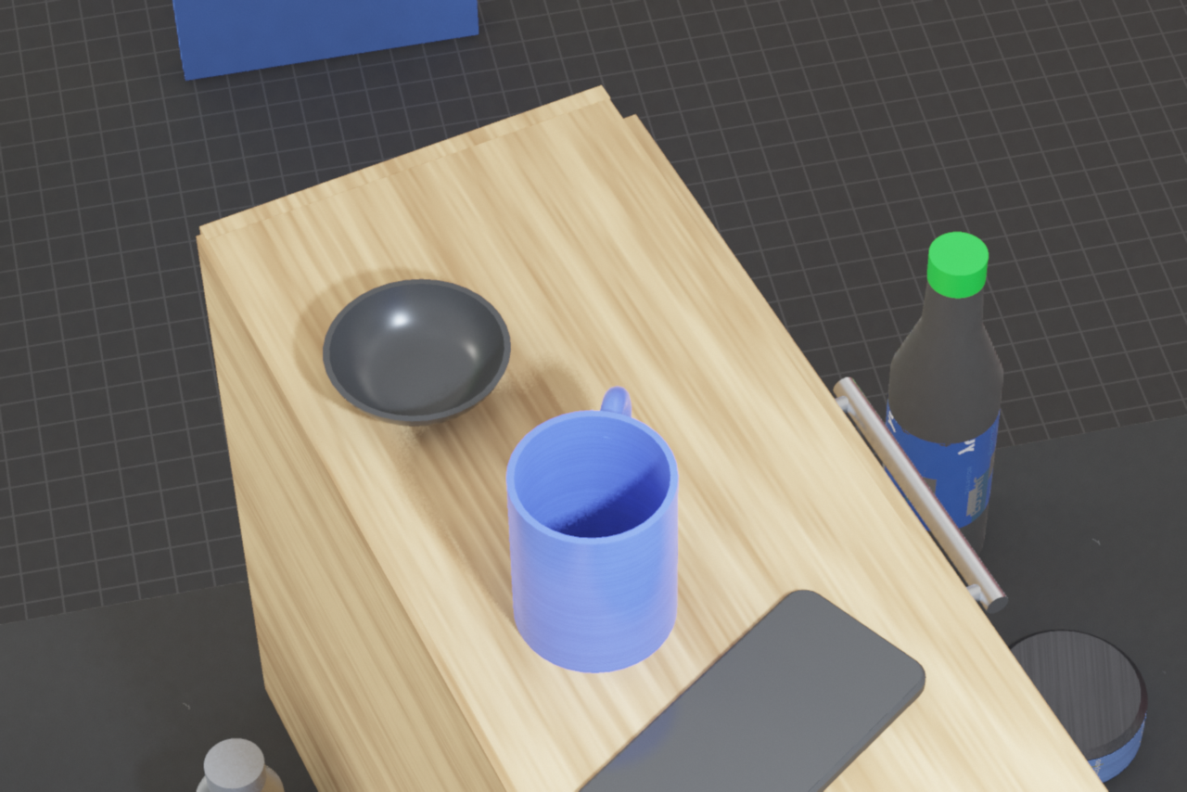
Is the bottle at (950, 389) more remote from the camera than the mug at (595, 579)?
Answer: yes
How far into the scene is the bowl at (416, 351), counting from the camera? Tell me briefly.
Answer: Approximately 5.0ft.
How far into the scene is the surface at (805, 550), counting from the camera? Tell me briefly.
Answer: It's 4.7ft away.
please estimate depth for the surface at (896, 148)
Tell me briefly.
Answer: Around 11.2ft.
If you measured straight from the bowl at (416, 351) to the mug at (595, 579) with a ruler, what would you get? Tell me briefly.
Answer: That's roughly 0.7ft.
Please report the distance between the lens and the surface at (532, 303). Tell me briefly.
Answer: 5.0ft from the camera.
How far from the camera would you say the surface at (1151, 483) is? Tell me briefly.
Answer: Looks like 6.3ft.
Measure how far the surface at (410, 146) and the bottle at (950, 389) are from each other. Tell me briefly.
Answer: That's roughly 5.6ft.
